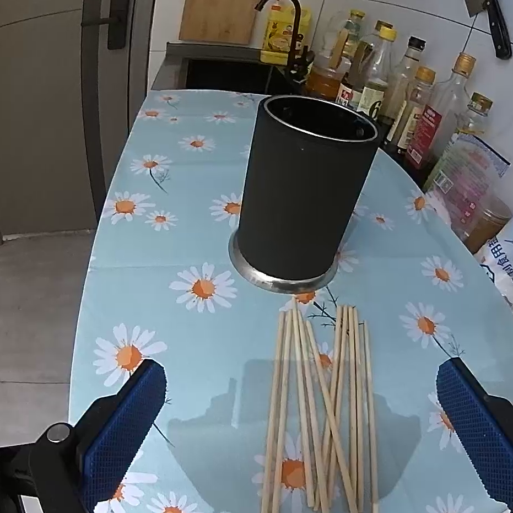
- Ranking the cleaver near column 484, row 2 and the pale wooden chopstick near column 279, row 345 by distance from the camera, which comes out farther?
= cleaver
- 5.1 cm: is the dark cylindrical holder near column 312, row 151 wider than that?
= Yes.
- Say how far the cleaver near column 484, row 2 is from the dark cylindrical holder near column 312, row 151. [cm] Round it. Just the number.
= 49
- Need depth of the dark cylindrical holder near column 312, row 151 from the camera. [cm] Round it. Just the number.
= 24
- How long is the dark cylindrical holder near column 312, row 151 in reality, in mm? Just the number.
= 192
